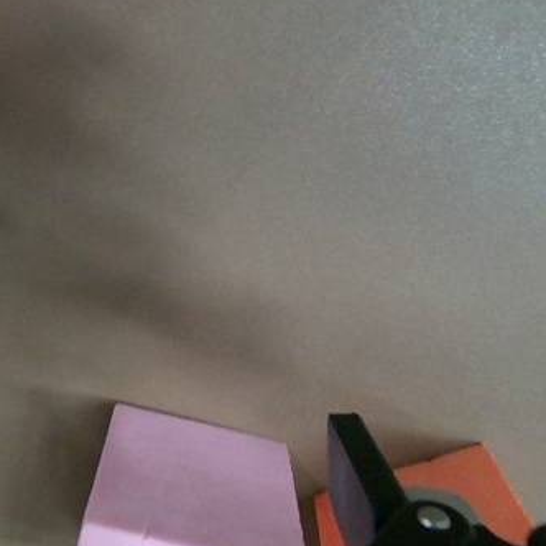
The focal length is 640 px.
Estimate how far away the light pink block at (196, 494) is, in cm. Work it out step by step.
Real span: about 6.4 cm
Opposite edges: (91, 494), (296, 494)
Apparent span = 296 - 91 = 205 px
Depth = focal length * real span / apparent span = 640 * 6.4 / 205 = 20.0 cm
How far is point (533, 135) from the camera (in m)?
0.19
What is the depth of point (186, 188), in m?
0.21
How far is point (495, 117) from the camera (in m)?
0.19
